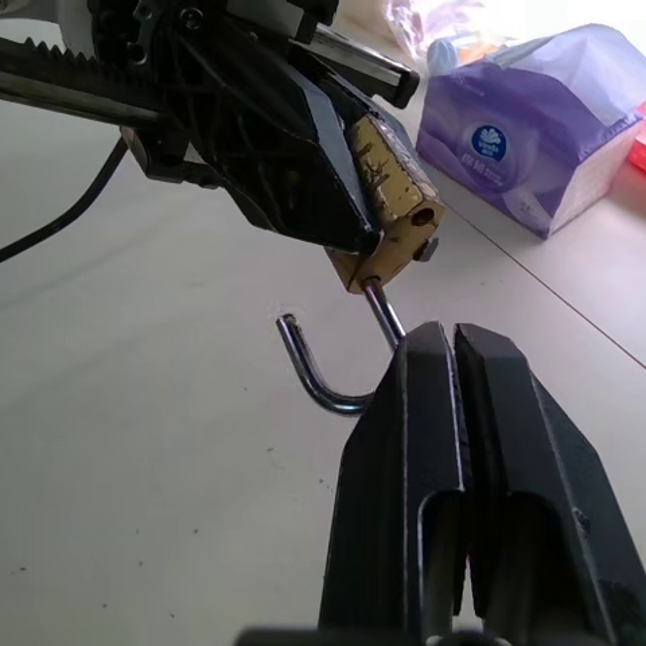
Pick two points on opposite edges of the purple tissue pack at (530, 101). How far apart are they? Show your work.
Physical size ≈ 15.6 cm
Endpoints: (439, 40), (621, 163)
Apparent size = √((621 − 439)² + (163 − 40)²) = 220 px
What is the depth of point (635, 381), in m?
0.287
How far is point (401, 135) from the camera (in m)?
0.114
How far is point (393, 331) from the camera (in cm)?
10.7
